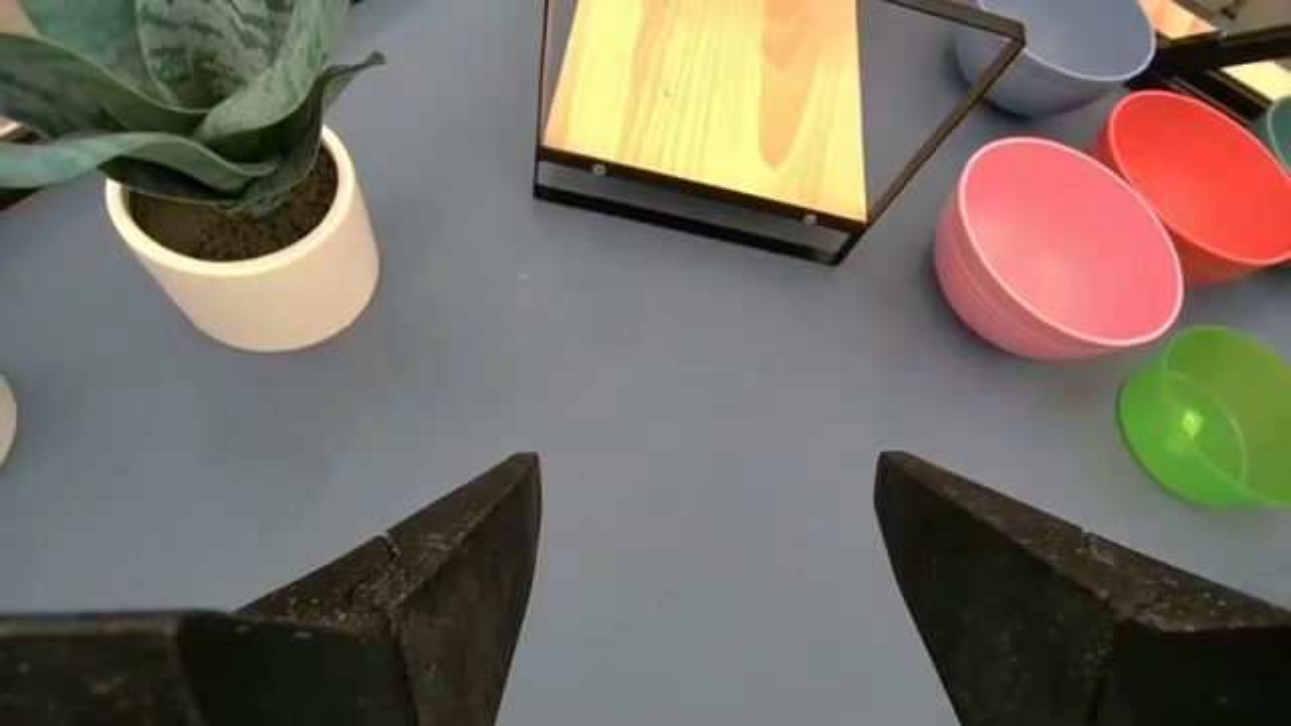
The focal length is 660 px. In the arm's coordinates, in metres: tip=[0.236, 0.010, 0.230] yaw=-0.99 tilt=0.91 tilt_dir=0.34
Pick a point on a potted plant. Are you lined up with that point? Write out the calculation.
Potted plant: at (230, 238)
Where the gripper would land if it went straight down: (538, 648)
Gap right in the picture: about -0.150 m
Gap up in the picture: about 0.145 m
Picture right, in the arm's axes = (cos(yaw), sin(yaw)) = (cos(-0.99), sin(-0.99)) = (0.549, -0.836)
Picture up, in the arm's axes = (-sin(yaw), cos(yaw)) = (0.836, 0.549)
Move = gap right * picture right + gap up * picture up = -0.150 * (0.549, -0.836) + 0.145 * (0.836, 0.549) = (0.039, 0.205) m
Target = tip + move = (0.236, 0.010) + (0.039, 0.205) = (0.275, 0.215) m
Distance to move = sqrt(0.039^2 + 0.205^2) = 0.209 m
Lined up (within 0.02 m)? 0.209 >= 0.02, so no
